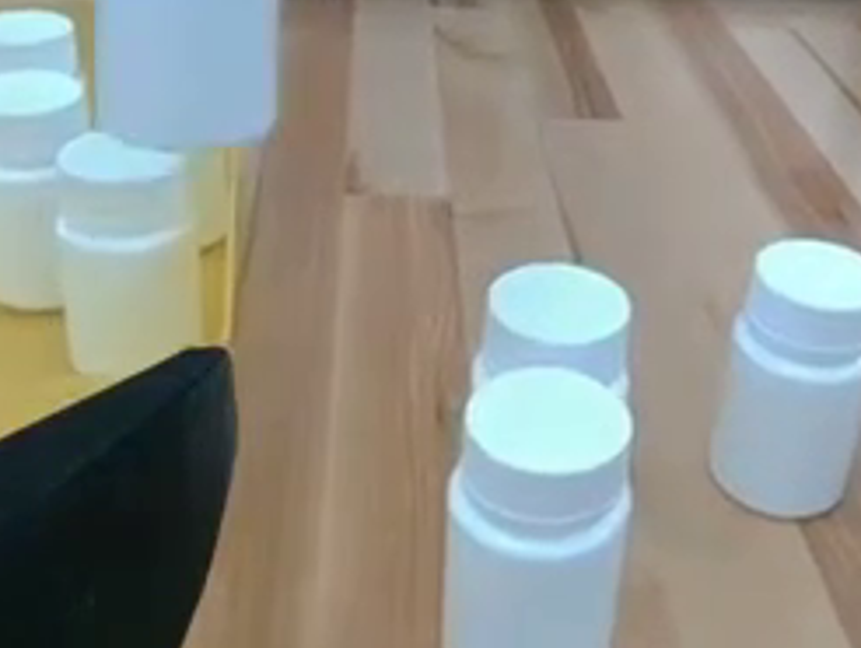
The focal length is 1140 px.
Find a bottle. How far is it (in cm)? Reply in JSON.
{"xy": [810, 324], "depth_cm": 29.1}
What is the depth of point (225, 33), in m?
0.249
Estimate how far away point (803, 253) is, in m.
0.308
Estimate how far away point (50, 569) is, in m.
0.075
